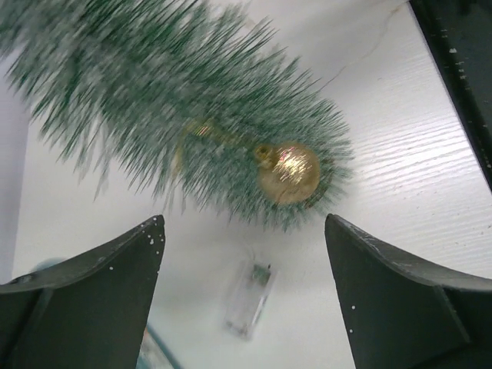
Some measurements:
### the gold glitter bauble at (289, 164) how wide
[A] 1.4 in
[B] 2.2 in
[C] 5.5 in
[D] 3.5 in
[A]

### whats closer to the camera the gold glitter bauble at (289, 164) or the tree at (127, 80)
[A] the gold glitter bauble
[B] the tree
[B]

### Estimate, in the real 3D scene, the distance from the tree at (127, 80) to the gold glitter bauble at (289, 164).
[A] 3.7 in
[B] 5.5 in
[A]

